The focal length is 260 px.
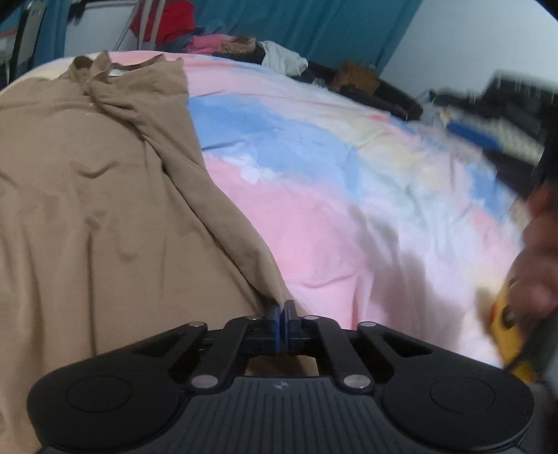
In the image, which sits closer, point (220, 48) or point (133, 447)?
point (133, 447)

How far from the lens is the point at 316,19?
1456 mm

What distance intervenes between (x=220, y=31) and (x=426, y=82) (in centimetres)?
155.2

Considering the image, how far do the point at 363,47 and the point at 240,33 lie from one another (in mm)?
1047

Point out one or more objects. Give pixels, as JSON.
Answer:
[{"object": "tan cotton shirt", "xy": [104, 195]}, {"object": "pastel patchwork bedspread", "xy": [348, 195]}]

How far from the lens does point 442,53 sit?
1.384m

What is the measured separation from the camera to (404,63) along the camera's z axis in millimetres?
1732

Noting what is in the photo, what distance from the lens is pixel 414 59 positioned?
1633mm

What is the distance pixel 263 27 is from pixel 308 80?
64.4 cm

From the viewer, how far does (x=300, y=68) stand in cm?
123.6

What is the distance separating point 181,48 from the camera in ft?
3.884

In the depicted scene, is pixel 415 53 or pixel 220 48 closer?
pixel 220 48

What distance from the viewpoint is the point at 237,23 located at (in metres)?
1.334

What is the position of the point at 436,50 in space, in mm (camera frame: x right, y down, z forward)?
(1195, -1512, 1418)

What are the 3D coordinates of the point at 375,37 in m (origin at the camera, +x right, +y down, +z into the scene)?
(0.774, -1.747, 1.666)

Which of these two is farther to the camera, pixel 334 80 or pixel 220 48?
pixel 334 80

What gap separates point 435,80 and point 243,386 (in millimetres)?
2260

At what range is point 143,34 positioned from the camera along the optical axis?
2.893 feet
